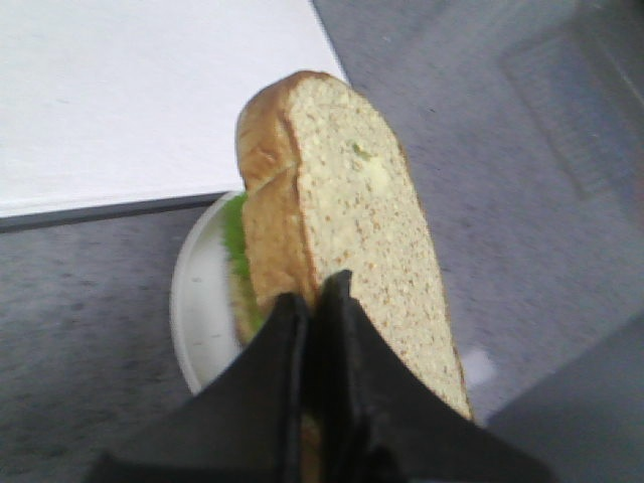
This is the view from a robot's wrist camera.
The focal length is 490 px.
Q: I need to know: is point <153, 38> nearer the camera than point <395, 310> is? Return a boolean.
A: False
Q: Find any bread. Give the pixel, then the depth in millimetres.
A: <353, 200>, 149 millimeters
